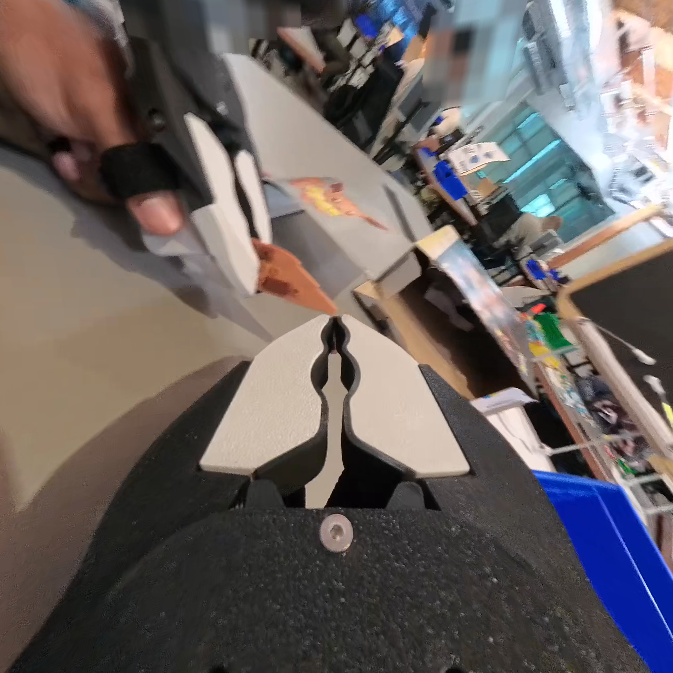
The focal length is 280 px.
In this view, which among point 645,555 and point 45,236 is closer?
point 45,236

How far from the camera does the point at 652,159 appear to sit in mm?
4543

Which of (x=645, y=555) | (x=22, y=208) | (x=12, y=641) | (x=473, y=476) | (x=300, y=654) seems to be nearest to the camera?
(x=300, y=654)

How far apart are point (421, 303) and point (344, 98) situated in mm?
3537

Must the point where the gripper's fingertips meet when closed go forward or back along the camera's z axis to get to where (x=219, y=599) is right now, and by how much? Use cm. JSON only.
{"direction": "back", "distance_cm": 10.2}

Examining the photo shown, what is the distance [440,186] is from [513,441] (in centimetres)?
220.0

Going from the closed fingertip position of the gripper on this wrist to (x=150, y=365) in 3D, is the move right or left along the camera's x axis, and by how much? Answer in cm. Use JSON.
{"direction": "left", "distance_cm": 10.8}

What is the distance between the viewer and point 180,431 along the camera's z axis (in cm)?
7.2

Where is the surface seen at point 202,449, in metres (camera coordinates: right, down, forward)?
(-0.032, 0.027, 0.067)

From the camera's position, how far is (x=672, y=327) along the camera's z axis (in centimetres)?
39.3

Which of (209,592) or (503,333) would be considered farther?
(503,333)

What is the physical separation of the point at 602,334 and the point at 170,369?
57.1 cm

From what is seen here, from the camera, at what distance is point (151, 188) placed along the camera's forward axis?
0.141m

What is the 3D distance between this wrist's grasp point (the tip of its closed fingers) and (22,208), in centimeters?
19.1

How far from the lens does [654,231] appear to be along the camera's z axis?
4.959 meters

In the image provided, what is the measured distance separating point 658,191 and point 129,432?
7370mm

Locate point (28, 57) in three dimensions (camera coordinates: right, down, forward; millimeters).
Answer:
(-138, -125, 127)

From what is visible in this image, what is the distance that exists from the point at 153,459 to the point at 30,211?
19.5 centimetres

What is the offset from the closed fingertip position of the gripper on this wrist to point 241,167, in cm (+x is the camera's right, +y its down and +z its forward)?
(-6.0, -9.8, 3.4)

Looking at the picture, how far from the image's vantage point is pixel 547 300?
4.689m

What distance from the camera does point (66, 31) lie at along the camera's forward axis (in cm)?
12.8

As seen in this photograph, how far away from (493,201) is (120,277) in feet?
17.804

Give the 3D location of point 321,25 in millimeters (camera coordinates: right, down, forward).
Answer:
(-8, -163, 148)

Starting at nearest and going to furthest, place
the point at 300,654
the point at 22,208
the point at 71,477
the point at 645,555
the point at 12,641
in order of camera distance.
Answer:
the point at 300,654, the point at 12,641, the point at 71,477, the point at 22,208, the point at 645,555

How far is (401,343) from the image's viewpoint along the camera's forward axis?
328mm

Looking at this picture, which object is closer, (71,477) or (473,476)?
(473,476)

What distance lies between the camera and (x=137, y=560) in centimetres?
4.9
